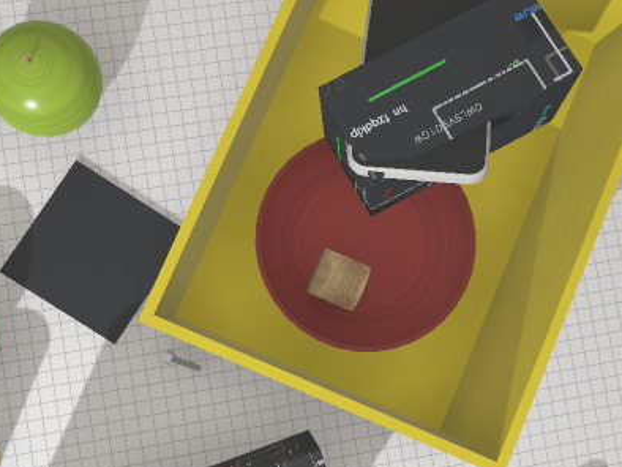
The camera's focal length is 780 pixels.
Distance of the tile at (93,251) from the lens? Roughly is fine. Reply in plain English.
50 centimetres or so.
At what distance from the camera does the surface at (431,264) appear? Roughly is fine. Reply in plain English.
I'd estimate 51 centimetres.
depth from camera for the surface at (442,147)
Roughly is fine. Reply in plain English.
I'd estimate 41 centimetres.
Which is at less depth: the surface at (207,328) or the surface at (490,108)? Reply in plain English.
That would be the surface at (490,108).
How far into the scene is the surface at (479,204), counting from the camera? Roughly is fine. Reply in plain English.
Around 52 centimetres.
Depth comparison between the surface at (507,437) and the surface at (447,354): which is farther? Reply in plain English.
I think the surface at (447,354).
How far is the surface at (431,264) from the tile at (93,251)? Roughly is fine. Reply in plain English.
roughly 22 centimetres
